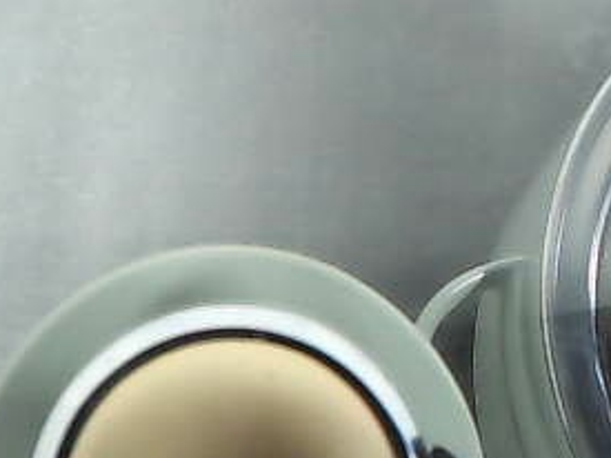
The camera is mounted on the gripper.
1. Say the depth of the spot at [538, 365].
roughly 285 mm
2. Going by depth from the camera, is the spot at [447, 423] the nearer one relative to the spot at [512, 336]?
yes
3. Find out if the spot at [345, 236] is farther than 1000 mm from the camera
no
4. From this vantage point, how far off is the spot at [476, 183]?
roughly 441 mm
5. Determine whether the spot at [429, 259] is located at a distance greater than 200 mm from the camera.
yes
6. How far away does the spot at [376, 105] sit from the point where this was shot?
roughly 456 mm
